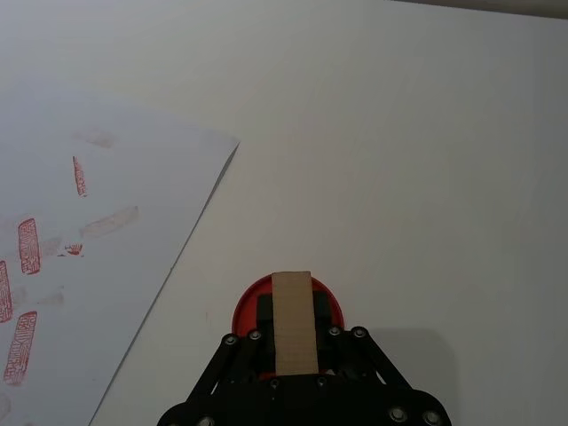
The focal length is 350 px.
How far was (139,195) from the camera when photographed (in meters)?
0.248

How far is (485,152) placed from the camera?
9.41 inches

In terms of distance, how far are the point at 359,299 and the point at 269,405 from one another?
11.8 centimetres

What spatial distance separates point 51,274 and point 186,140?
0.130 meters

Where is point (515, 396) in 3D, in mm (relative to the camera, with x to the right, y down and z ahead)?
(126, 98, 186)

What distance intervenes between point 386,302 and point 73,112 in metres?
0.278

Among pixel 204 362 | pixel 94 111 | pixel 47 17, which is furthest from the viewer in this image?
pixel 47 17

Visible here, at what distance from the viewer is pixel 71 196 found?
0.251m

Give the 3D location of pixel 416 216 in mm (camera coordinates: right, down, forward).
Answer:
(89, 2, 227)

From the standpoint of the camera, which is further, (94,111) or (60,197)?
(94,111)

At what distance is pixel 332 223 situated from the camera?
230 mm

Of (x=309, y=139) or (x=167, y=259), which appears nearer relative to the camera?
(x=167, y=259)

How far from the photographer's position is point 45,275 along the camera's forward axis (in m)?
0.230

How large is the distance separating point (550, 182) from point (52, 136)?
363 mm

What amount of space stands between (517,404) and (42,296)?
0.287 metres

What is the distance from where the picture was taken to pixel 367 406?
0.103m

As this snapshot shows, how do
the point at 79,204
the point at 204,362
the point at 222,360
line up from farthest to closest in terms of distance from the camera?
the point at 79,204 > the point at 204,362 > the point at 222,360

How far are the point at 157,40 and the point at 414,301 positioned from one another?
0.295 m

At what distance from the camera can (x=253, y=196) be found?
0.241 meters

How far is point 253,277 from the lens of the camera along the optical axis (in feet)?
0.725

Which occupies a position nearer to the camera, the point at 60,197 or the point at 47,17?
the point at 60,197

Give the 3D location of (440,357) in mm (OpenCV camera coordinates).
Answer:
(91, 81, 195)

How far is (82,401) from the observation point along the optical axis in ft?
0.651
